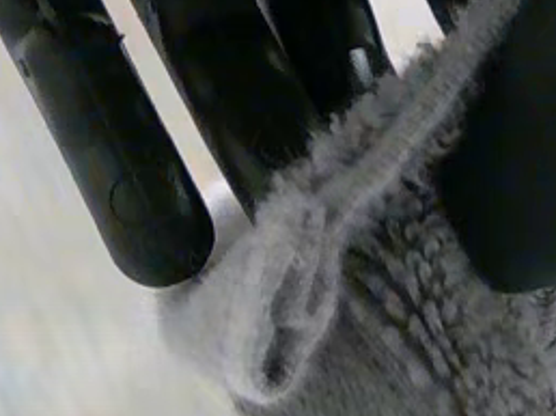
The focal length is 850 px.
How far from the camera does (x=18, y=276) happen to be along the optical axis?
585 mm

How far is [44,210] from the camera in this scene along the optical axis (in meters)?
0.60

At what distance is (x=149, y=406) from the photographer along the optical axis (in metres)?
0.55

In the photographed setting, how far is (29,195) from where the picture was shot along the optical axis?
602 mm
